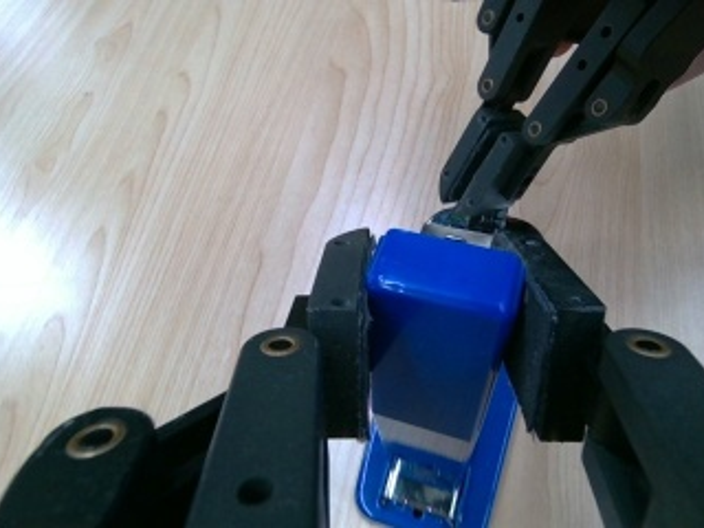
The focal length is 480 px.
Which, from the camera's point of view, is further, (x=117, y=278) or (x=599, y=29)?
(x=117, y=278)

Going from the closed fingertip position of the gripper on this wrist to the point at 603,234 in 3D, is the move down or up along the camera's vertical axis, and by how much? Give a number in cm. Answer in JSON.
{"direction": "up", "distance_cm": 2.1}

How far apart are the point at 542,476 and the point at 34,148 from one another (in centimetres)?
32.9

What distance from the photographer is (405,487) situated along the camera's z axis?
6.61 inches

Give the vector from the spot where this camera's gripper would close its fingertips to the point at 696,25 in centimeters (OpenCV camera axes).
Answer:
(6.9, -6.7, 0.1)

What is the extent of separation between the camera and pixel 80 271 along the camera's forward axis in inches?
9.97

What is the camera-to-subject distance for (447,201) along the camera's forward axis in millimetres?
190

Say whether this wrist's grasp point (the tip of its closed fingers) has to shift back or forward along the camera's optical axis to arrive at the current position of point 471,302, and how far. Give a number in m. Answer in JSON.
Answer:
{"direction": "back", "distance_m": 0.040}

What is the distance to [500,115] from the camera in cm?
17.0

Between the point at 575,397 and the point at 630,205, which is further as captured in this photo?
the point at 630,205

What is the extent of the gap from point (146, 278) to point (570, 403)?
0.222 meters

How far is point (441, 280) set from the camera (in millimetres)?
74

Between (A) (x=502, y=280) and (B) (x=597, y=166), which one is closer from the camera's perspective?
(A) (x=502, y=280)

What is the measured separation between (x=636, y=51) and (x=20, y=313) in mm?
283

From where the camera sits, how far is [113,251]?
0.838 feet

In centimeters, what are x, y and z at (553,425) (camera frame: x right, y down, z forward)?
(3.0, 2.4, 6.9)

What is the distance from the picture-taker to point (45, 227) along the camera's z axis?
27.1 centimetres

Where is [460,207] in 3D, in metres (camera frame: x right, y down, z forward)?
(0.042, -0.022, 0.183)

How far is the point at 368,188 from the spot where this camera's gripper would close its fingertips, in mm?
141

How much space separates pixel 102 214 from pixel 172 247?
0.051 metres

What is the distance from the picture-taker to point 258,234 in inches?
9.62

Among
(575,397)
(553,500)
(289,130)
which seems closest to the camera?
(575,397)

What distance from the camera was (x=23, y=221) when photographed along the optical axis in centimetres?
27.6

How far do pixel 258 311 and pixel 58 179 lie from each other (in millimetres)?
158

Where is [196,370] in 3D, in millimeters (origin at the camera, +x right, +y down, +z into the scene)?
(-68, 47, 217)

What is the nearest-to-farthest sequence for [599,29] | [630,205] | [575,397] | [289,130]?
[575,397] < [599,29] < [630,205] < [289,130]

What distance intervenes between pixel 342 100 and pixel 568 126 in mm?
158
